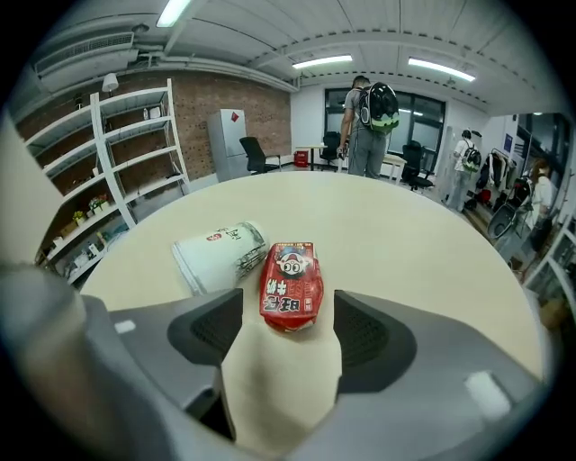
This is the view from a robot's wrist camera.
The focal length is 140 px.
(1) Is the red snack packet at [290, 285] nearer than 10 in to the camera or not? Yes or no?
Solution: yes
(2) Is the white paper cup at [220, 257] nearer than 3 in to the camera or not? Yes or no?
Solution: no
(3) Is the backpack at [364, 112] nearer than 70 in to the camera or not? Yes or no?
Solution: yes
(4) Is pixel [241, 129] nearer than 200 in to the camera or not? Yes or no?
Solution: yes
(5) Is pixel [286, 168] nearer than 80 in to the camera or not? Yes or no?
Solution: no
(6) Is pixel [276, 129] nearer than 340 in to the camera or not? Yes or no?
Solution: yes
